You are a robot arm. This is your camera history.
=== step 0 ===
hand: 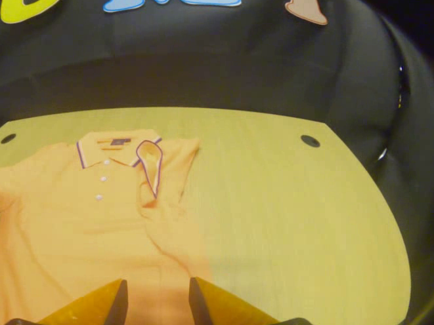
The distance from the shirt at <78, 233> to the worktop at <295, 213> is 308 mm.
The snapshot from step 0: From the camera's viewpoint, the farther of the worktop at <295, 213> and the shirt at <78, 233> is the worktop.
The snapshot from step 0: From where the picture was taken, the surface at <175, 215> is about 252 mm away.
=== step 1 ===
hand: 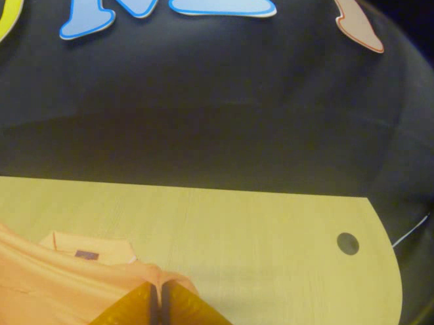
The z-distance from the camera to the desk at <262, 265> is 259 mm.
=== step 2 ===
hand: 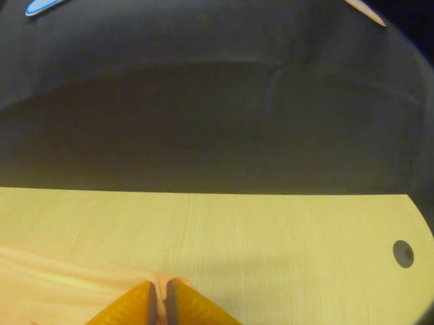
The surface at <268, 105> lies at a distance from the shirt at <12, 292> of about 366 mm.
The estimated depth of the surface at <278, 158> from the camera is 259 mm.
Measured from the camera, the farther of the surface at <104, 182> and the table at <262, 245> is the surface at <104, 182>.
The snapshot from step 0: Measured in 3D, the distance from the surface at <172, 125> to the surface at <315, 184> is 339 mm.
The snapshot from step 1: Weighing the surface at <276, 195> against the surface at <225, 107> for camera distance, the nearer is the surface at <225, 107>.
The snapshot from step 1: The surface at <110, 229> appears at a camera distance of 289 mm.
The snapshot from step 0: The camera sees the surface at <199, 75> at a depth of 518 mm.
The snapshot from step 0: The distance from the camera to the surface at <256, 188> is 333 mm.
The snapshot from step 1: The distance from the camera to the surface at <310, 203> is 386 mm.
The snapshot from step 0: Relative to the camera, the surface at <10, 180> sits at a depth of 256 mm.
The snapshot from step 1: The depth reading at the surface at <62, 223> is 279 mm.
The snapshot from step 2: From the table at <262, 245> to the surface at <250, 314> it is 84 mm.
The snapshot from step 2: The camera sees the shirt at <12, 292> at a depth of 93 mm.
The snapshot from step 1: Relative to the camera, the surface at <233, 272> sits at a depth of 247 mm.
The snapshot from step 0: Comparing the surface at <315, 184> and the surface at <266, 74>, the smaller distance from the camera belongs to the surface at <315, 184>.
